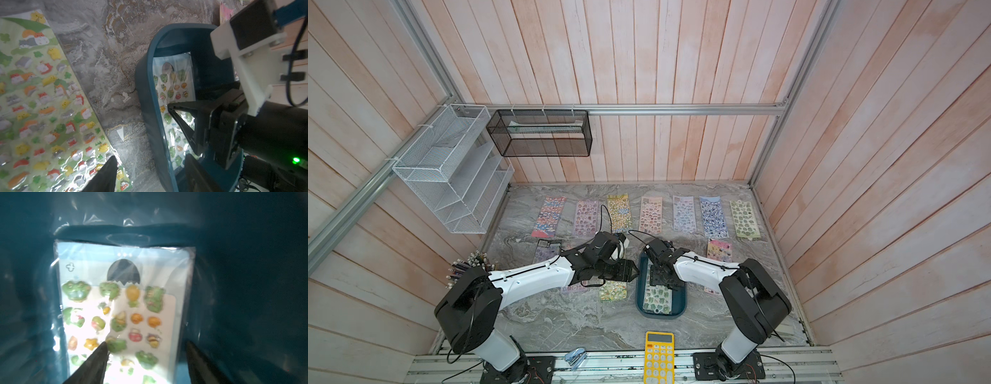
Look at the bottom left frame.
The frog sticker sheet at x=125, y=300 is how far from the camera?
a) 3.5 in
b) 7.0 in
a
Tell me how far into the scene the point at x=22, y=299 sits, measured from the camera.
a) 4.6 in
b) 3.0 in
b
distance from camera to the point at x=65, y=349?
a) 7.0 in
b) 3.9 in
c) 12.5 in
b
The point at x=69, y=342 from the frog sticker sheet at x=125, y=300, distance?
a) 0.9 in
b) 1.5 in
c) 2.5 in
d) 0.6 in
c
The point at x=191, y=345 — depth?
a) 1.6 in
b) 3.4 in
b
